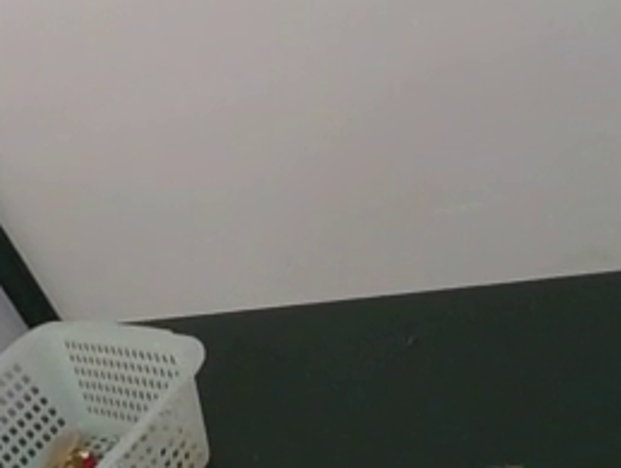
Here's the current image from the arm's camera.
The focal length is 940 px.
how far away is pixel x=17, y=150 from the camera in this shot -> 97.8 cm
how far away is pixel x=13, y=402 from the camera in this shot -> 87.8 cm
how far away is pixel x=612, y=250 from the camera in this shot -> 79.0 cm
